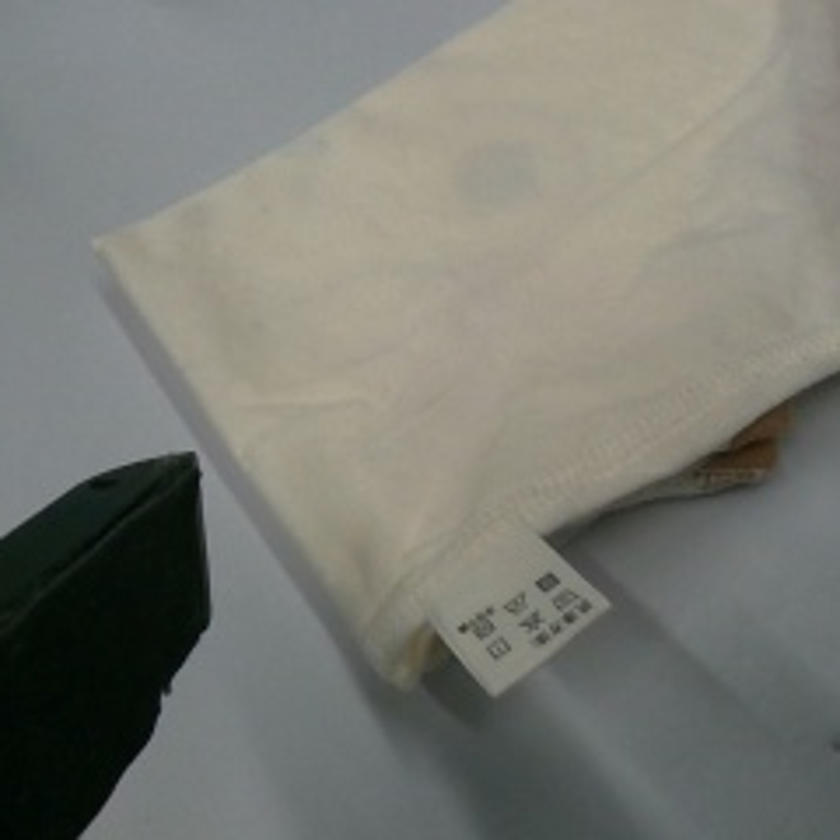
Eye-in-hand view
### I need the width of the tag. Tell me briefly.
0.8 inches wide.

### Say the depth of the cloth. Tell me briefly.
About 6.2 inches from the camera.

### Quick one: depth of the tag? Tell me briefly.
It's about 3.9 inches away.

